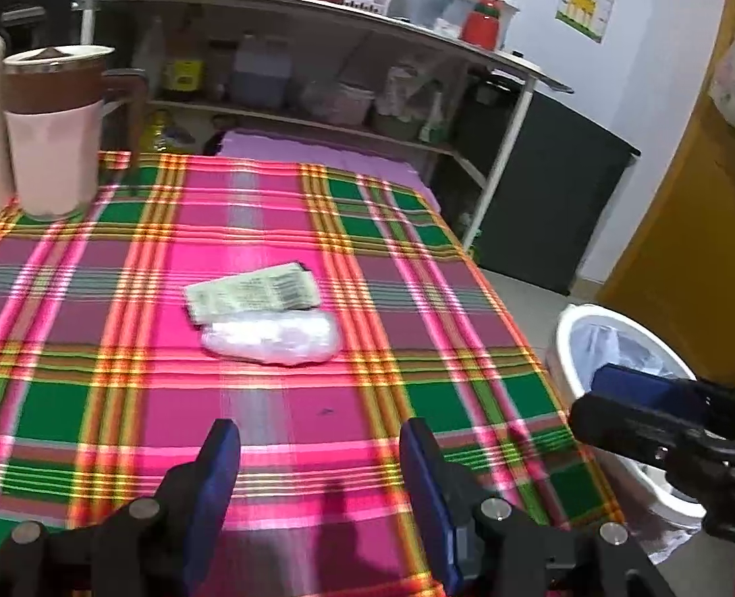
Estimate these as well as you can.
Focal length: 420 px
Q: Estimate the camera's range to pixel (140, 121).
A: 0.274 m
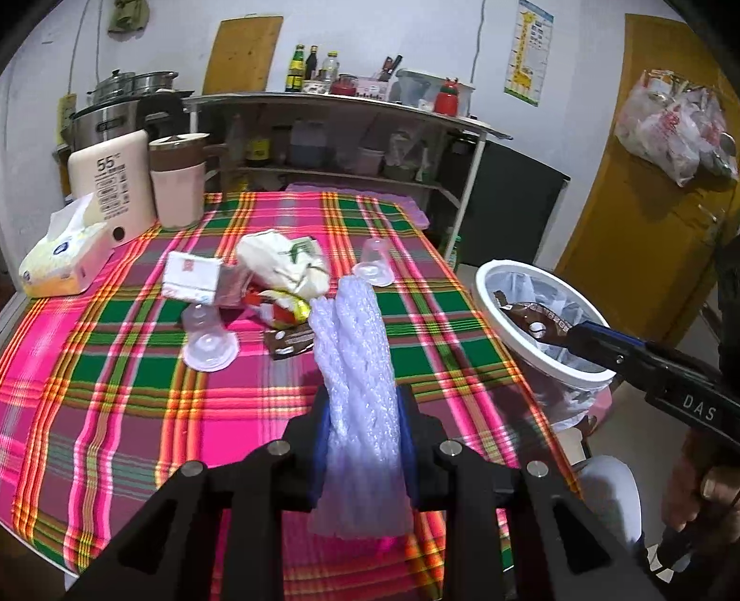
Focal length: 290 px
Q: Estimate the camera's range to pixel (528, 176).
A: 1.205 m
